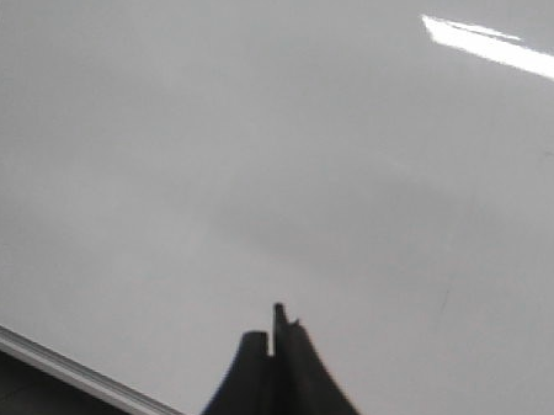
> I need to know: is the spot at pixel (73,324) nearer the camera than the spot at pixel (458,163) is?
no
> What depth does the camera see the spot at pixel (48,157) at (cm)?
40 cm
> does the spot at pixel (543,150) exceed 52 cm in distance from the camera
no
